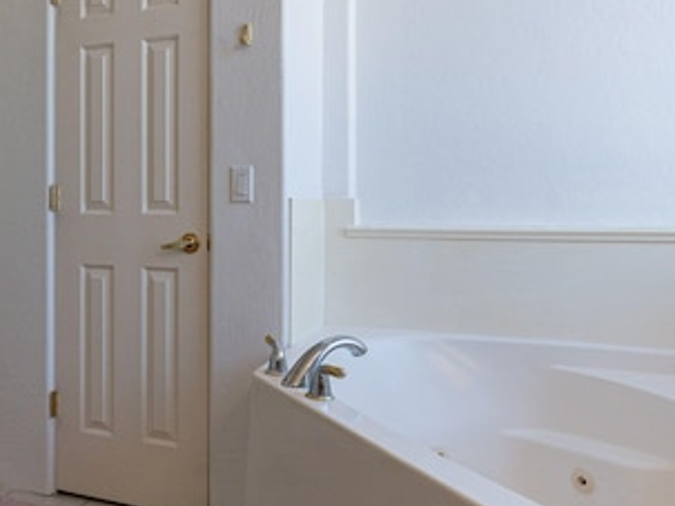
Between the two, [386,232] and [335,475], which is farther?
[386,232]

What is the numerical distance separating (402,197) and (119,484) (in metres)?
1.36

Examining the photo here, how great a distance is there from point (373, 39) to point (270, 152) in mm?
623

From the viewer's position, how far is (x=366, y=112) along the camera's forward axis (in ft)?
6.81

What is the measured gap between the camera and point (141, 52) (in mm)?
1834

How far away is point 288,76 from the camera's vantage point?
176 centimetres

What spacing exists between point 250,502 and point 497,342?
856 millimetres

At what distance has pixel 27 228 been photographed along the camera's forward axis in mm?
1942

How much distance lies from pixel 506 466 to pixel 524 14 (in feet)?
4.42

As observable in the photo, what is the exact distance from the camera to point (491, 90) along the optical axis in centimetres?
199

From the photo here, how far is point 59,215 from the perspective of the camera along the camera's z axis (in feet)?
6.35

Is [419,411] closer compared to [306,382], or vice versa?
[306,382]

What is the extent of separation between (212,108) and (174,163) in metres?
0.23

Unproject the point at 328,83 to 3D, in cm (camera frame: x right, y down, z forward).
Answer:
(-5, -60, 208)

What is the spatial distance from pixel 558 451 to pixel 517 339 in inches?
13.2

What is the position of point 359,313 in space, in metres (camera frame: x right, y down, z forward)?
(0.05, 0.20, 2.08)

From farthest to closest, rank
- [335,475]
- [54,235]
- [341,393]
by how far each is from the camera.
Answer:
[54,235] → [341,393] → [335,475]

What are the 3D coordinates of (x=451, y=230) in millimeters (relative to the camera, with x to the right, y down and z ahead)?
(342, -79, 1994)

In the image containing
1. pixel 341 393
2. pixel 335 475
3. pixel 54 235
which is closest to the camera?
pixel 335 475

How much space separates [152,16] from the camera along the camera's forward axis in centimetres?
182

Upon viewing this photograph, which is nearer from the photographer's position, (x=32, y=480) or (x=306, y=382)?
(x=306, y=382)

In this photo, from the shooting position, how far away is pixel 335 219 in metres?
2.09

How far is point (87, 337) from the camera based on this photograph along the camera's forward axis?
1.94 metres
